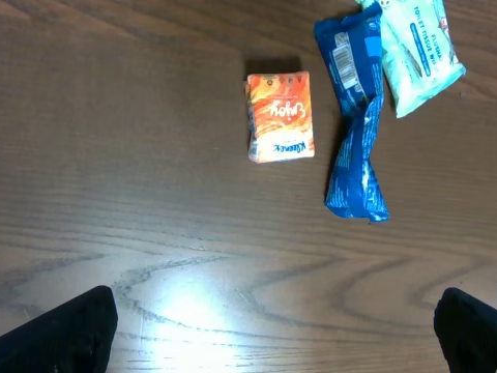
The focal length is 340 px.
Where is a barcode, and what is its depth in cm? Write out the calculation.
Pixel: (344, 58)
Edge pixels: (340, 46), (350, 87)
Apparent size = √((350 − 340)² + (87 − 46)²) = 42 px
True size ≈ 3.6 cm
Distance from the camera = focal length × true size / apparent size = 340 × 3.6 / 42 = 29.1 cm
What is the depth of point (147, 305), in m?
0.304
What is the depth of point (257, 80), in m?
0.271
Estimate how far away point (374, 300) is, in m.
0.365
